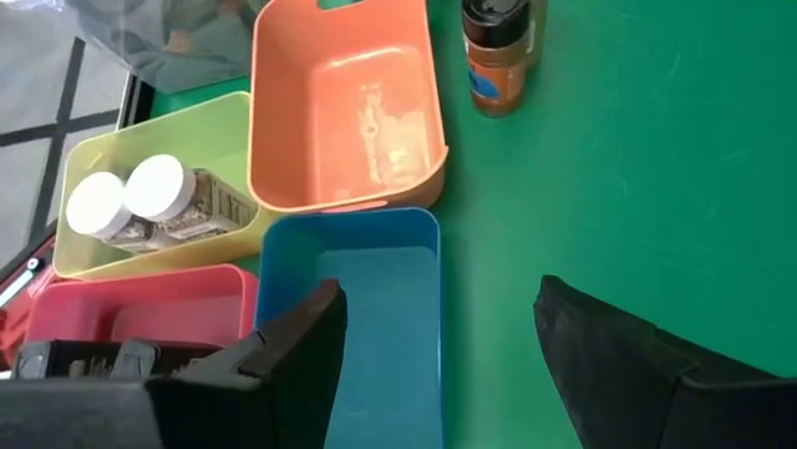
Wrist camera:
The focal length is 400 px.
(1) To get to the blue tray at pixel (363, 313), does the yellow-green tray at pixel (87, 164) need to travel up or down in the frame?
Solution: down
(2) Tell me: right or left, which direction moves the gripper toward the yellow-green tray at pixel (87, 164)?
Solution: left
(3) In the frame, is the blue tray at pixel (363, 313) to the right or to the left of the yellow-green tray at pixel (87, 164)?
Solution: right
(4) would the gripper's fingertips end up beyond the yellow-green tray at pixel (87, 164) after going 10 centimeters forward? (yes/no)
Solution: no
